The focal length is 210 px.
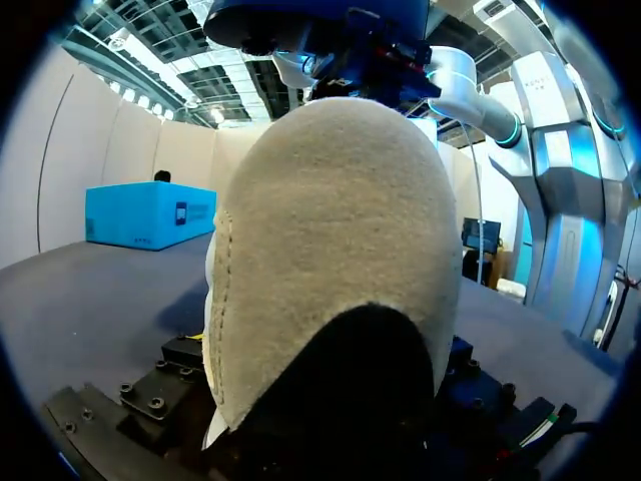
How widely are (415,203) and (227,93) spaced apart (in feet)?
18.81

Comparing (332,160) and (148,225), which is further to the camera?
(148,225)

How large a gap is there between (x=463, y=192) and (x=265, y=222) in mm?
2963

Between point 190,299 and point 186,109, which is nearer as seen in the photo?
point 190,299

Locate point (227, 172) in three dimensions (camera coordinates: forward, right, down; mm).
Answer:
(2367, -1136, -905)

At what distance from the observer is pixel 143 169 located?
164.1 centimetres

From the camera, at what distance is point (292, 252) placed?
54mm

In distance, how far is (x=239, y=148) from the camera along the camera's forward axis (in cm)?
232.7

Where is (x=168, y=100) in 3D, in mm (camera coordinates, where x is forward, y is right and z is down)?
(3182, -3577, -3447)

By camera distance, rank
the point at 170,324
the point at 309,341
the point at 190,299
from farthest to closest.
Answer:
1. the point at 190,299
2. the point at 170,324
3. the point at 309,341

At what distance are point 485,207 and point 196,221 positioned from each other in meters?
3.43

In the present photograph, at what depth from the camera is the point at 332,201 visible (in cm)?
5.4

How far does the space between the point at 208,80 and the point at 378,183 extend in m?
5.48

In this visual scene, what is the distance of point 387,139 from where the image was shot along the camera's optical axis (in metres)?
0.06

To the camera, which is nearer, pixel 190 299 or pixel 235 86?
pixel 190 299

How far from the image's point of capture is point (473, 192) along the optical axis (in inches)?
88.57

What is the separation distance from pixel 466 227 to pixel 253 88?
4.78 m

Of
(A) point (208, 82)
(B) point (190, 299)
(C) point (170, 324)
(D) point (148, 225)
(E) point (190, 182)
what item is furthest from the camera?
(A) point (208, 82)

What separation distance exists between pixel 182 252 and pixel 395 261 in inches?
16.91

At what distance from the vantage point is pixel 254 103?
13.489 ft

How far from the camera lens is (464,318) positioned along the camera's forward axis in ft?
0.64

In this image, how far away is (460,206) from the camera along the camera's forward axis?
2.25m

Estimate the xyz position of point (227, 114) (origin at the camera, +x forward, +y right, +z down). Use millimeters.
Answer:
(4378, -2364, -3392)
